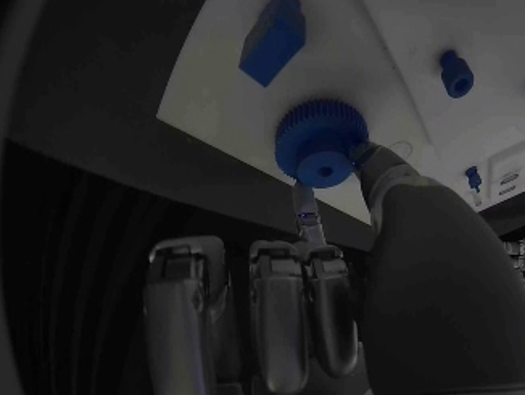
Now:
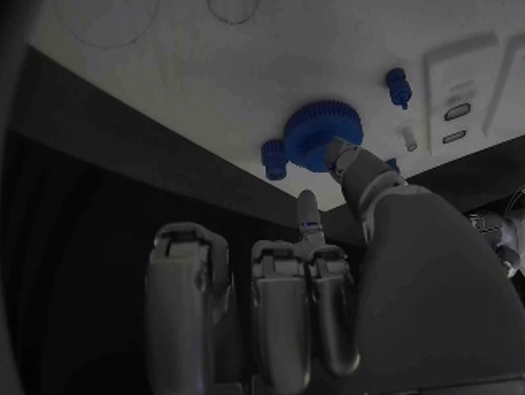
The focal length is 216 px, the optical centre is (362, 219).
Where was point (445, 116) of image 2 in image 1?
[500, 183]
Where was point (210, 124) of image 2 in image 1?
[356, 202]
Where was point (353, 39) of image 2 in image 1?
[452, 159]
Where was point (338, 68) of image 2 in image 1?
[441, 172]
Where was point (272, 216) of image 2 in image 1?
[366, 247]
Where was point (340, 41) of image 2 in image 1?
[445, 161]
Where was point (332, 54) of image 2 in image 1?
[439, 167]
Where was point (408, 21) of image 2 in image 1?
[482, 147]
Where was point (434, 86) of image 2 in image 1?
[494, 172]
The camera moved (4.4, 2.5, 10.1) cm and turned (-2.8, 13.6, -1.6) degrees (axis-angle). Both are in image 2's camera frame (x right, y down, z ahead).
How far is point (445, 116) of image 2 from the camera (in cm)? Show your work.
Match in image 1: (500, 183)
Lens distortion: too large to triangulate
Depth ≈ 16.9 cm
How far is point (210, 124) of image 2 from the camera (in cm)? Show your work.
Match in image 1: (356, 202)
Lens distortion: too large to triangulate
Depth ≈ 11.9 cm
